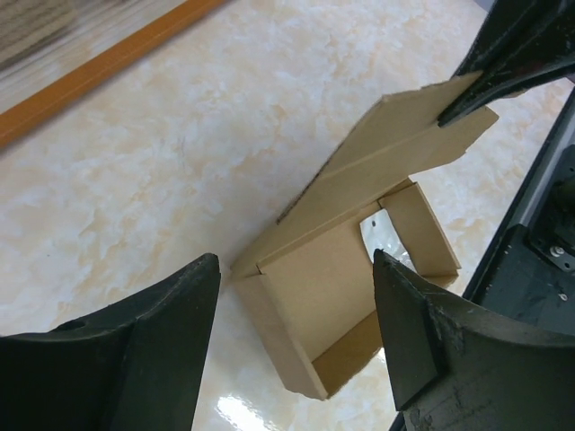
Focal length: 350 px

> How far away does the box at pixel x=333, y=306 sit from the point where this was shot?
318 millimeters
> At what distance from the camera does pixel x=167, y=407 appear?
91 millimeters
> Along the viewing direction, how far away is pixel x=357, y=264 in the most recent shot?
341 millimeters
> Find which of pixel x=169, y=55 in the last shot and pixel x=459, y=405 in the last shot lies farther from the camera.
pixel x=169, y=55 in the last shot
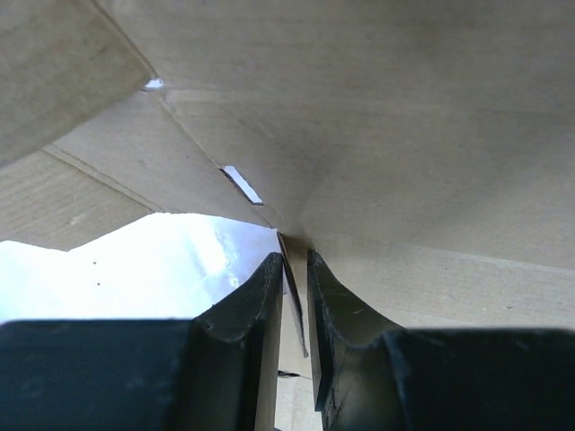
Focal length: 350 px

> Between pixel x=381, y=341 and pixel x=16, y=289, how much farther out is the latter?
224 millimeters
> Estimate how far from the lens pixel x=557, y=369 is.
31 millimeters
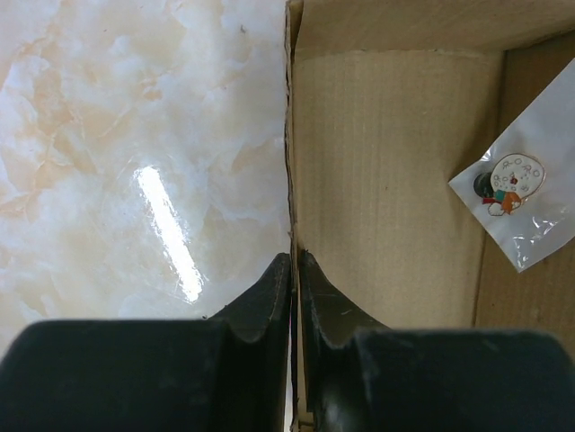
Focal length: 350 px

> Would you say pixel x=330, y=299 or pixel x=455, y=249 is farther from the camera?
pixel x=455, y=249
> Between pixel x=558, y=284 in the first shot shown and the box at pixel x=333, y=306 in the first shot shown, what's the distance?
276 millimeters
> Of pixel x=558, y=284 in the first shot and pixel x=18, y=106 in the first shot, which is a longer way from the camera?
pixel x=558, y=284 in the first shot
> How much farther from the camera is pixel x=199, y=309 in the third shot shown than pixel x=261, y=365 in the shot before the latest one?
101 millimeters
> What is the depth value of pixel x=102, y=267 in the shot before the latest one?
243 millimeters
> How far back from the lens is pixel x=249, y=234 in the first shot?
328 millimeters
